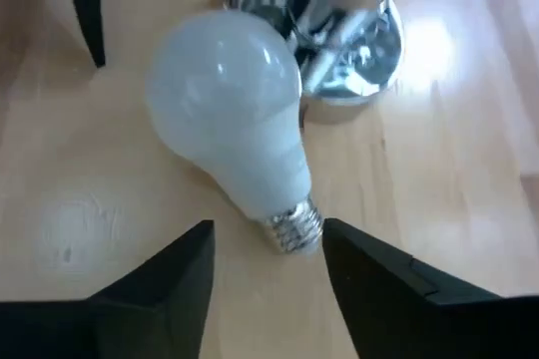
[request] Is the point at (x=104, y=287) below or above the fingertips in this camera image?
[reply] below
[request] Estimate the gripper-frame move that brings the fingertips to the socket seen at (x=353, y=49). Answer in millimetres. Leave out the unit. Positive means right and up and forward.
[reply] 43, 59, 82
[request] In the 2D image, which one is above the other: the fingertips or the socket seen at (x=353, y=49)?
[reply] the socket seen at (x=353, y=49)
